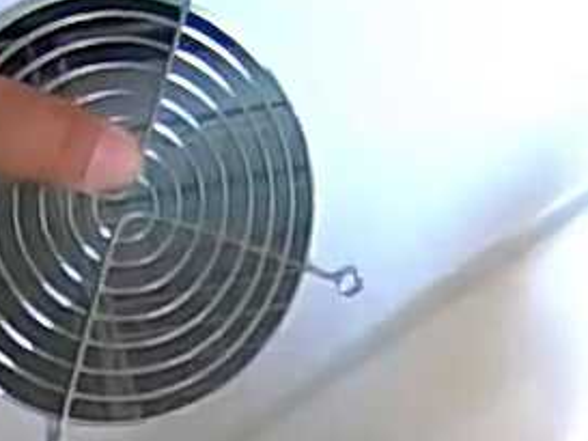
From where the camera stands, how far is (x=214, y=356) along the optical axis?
0.363 meters

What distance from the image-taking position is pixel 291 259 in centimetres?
37.1

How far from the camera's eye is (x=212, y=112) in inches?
14.11

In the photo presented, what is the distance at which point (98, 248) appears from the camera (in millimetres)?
345

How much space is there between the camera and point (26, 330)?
1.105ft

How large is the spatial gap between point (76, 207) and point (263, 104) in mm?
61

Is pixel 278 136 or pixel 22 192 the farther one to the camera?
pixel 278 136

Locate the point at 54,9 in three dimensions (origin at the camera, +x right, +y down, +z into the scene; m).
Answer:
(-0.061, -0.054, 0.339)

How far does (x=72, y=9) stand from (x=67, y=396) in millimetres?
99

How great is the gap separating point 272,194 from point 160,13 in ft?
0.191

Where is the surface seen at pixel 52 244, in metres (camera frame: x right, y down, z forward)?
(-0.061, 0.006, 0.339)

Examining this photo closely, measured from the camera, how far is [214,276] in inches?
14.21

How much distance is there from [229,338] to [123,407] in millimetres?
35

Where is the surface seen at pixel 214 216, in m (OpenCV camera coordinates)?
(-0.022, -0.001, 0.360)

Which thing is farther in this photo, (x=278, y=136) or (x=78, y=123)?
(x=278, y=136)

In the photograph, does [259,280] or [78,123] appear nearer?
[78,123]

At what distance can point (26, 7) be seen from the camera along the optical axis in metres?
0.335

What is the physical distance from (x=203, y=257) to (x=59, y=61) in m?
0.065

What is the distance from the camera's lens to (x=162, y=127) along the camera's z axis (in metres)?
0.352

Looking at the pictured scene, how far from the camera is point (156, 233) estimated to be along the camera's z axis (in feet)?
1.155
